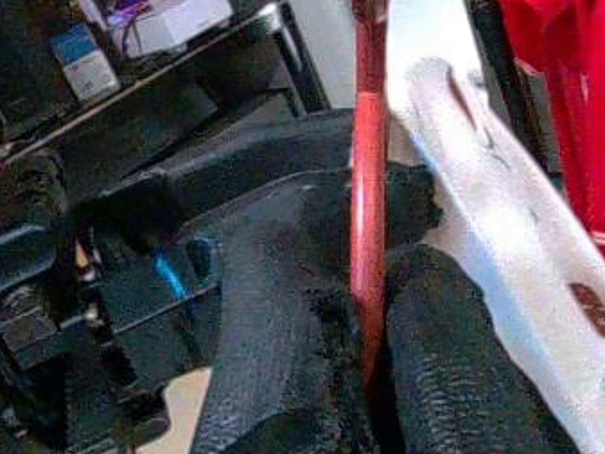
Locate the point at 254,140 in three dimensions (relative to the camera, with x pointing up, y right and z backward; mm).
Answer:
(18, -10, -153)

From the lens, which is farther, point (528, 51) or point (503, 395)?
point (528, 51)

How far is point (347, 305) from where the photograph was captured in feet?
0.241

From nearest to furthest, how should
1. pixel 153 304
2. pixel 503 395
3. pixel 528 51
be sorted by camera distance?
pixel 503 395 < pixel 153 304 < pixel 528 51

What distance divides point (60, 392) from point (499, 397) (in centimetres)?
10.8

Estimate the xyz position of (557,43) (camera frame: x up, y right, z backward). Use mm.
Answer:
(170, 237, -667)

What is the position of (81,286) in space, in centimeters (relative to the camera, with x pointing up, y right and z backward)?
(-1.2, -4.4, -14.4)

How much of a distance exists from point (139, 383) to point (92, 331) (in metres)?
0.015

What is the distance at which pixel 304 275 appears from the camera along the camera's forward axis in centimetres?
7.8

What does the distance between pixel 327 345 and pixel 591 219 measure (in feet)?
1.913

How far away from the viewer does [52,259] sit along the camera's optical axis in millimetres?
135

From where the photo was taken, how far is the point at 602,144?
1.854 feet

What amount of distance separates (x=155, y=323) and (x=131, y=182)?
0.115ft

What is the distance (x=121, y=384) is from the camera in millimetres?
145

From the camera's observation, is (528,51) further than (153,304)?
Yes

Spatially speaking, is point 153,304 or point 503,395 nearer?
point 503,395

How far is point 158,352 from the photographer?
14.5 cm

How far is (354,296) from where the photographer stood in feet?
0.252

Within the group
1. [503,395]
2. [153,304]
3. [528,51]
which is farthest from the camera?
[528,51]

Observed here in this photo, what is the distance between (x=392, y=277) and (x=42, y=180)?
0.094m

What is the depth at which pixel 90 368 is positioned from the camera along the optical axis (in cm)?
14.2

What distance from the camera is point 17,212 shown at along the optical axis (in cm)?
13.8
